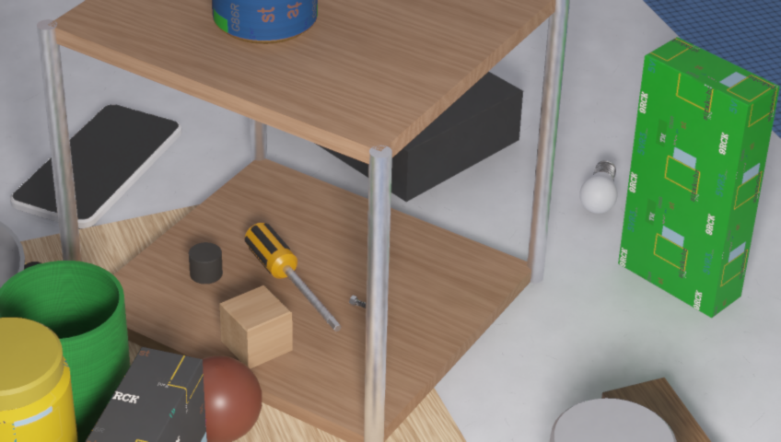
### Can you measure the bulb at column 600, row 189 to the cylinder at column 205, row 262 (m)?
0.31 m

### What depth does the camera see the phone at column 100, row 163 at (m)?
1.40 m

### the cylinder at column 205, row 262 further than 0.64 m from cam
Reply YES or NO.
YES

